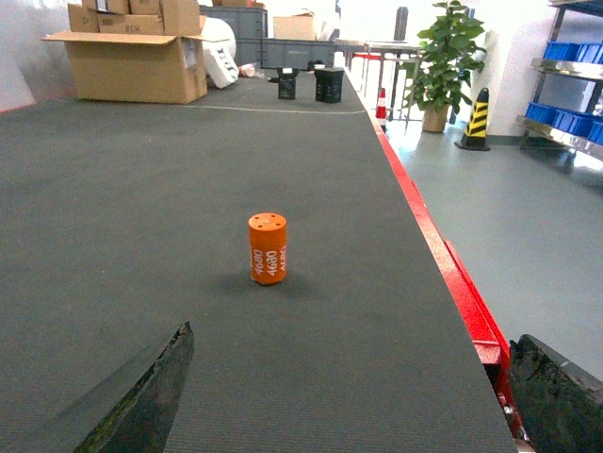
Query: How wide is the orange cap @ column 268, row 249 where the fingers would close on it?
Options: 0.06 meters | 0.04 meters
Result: 0.04 meters
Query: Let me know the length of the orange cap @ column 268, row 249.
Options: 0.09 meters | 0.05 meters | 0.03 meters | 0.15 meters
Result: 0.09 meters
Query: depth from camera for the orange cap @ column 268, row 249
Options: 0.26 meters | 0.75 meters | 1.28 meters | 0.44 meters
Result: 0.44 meters
